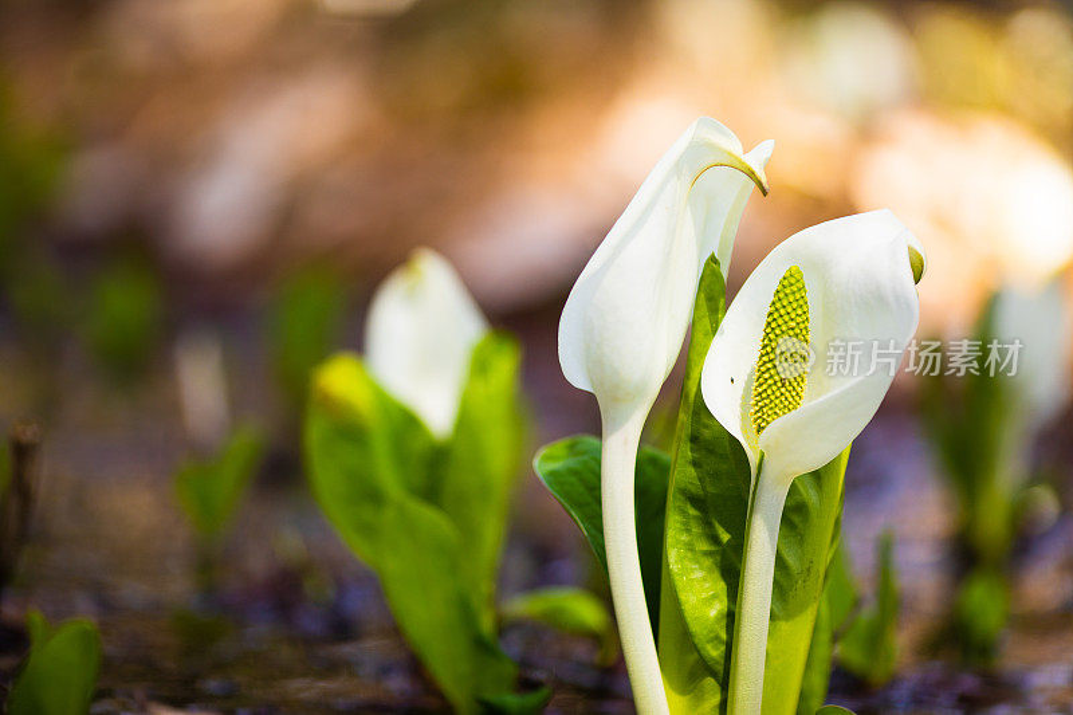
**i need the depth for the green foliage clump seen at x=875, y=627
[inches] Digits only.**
25.3

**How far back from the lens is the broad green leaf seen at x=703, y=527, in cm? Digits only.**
50.9

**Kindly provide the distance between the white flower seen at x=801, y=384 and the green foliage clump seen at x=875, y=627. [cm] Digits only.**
20.6

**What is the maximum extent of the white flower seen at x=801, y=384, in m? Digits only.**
0.172

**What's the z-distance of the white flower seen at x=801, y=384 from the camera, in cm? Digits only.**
48.2

